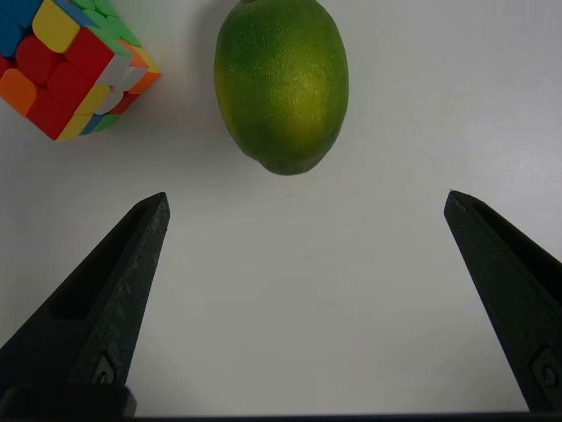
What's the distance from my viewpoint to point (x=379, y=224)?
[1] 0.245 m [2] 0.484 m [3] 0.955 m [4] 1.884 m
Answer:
[1] 0.245 m
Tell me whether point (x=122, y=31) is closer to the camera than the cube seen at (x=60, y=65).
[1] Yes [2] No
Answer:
[2] No
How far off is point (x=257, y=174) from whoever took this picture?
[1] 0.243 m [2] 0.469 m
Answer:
[1] 0.243 m
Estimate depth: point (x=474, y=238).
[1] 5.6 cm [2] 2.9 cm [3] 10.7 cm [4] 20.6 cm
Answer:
[3] 10.7 cm
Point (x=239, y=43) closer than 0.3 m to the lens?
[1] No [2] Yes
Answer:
[2] Yes
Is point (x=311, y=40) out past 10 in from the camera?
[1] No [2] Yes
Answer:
[1] No
